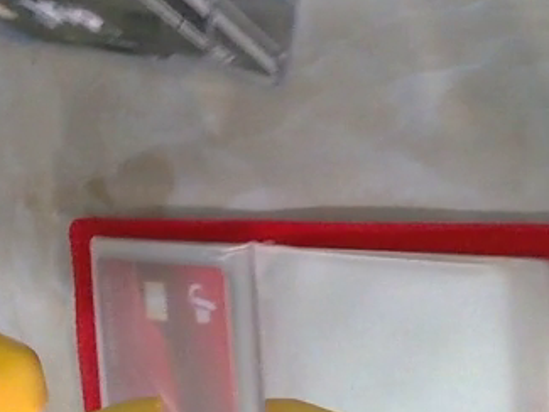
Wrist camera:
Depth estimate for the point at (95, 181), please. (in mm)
214 mm.
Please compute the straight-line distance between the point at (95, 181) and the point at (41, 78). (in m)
0.044 m.
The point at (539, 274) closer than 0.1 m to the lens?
No.
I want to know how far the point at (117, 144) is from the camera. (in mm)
206 mm.
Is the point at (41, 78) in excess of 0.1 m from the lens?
Yes.
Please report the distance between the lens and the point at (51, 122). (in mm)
223 mm.
